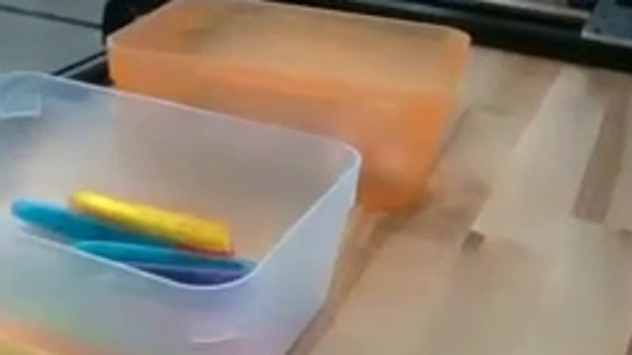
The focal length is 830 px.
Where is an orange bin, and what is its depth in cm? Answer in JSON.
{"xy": [239, 41], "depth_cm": 53.9}
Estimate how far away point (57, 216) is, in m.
0.387
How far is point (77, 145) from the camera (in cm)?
40.3
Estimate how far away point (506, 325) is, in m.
0.349
